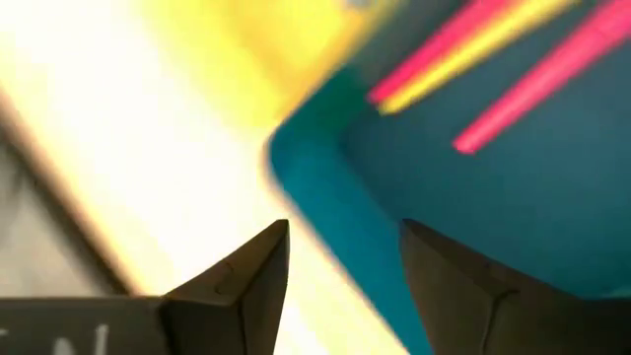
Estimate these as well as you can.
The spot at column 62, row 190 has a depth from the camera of 0.33 m.
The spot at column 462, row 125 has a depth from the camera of 0.17 m.
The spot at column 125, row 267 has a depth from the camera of 0.32 m.
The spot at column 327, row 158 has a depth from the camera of 0.19 m.
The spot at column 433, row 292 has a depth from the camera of 0.08 m.
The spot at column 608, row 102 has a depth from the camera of 0.15 m.
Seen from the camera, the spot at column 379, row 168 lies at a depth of 0.20 m.
